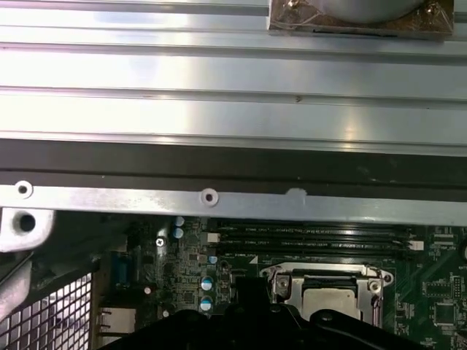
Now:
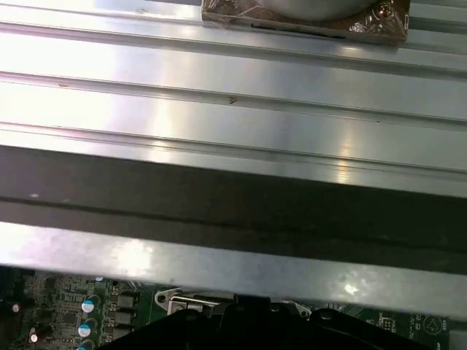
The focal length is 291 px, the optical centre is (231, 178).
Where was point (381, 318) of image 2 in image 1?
[452, 276]
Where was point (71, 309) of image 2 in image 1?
[188, 289]
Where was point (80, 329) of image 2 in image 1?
[202, 305]
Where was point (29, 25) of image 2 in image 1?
[115, 45]
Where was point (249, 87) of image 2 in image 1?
[316, 87]
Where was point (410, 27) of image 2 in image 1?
[456, 21]
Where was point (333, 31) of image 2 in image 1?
[387, 31]
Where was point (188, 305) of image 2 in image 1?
[291, 278]
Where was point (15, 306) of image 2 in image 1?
[147, 289]
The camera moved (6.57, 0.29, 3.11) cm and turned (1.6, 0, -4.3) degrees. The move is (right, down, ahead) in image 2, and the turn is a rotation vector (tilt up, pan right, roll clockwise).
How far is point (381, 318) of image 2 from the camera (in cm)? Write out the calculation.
In image 1: (452, 276)
Lens distortion: small
With the camera's turn undone = (452, 276) rotated by (-1.6, 0, 4.3) degrees = (446, 302)
Disparity in x = 446 - 381 = 65 px
Pixels from centre = 446 - 231 = 215 px
Depth = (focal length * move right - pixels from centre * move ahead) / disparity = (291 * 6.57 - 215 * 3.11) / 65 = (1911.87 - 668.65) / 65 = 1243.22 / 65 = 19.1 cm
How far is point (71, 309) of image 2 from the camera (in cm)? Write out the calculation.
In image 1: (188, 289)
Lens distortion: small
With the camera's turn undone = (188, 289) rotated by (-1.6, 0, 4.3) degrees = (179, 295)
Disparity in x = 179 - 71 = 108 px
Pixels from centre = 179 - 231 = -52 px
Depth = (focal length * move right - pixels from centre * move ahead) / disparity = (291 * 6.57 - (-52) * 3.11) / 108 = (1911.87 - (-161.72)) / 108 = 2073.59 / 108 = 19.2 cm
